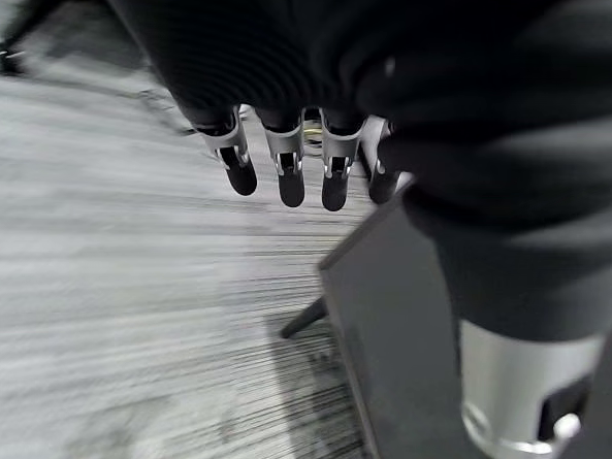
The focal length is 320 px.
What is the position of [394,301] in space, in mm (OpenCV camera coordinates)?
(95, 77, 330)

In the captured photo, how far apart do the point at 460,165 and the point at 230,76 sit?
4.9cm

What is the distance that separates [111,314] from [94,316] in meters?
0.02

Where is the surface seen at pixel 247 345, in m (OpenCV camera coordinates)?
(-0.110, 0.219, 0.595)

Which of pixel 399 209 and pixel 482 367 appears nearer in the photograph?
pixel 482 367

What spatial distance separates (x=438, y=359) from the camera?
0.28 metres

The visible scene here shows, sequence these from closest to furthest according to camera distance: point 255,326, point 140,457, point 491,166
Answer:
point 491,166 < point 140,457 < point 255,326

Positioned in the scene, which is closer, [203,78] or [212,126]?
[203,78]

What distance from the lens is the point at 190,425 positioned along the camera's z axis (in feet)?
1.60

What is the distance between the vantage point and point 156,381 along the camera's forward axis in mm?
501

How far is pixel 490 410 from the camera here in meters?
0.09

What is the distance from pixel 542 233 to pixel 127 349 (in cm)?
59.0

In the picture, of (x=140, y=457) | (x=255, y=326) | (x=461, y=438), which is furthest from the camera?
(x=255, y=326)

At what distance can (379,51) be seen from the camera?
2.00 inches

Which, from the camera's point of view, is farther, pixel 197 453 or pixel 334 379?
pixel 334 379

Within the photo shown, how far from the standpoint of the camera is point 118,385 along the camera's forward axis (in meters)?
0.48

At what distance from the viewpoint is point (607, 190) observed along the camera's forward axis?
5.0 cm

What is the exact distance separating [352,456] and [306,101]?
681 mm

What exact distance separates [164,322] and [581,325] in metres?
0.59

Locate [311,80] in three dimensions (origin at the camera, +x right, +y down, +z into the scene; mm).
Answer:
(1, -29, 66)

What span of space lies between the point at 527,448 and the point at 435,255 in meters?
0.22

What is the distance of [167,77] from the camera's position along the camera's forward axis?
0.07 m

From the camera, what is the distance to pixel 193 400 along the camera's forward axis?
506mm
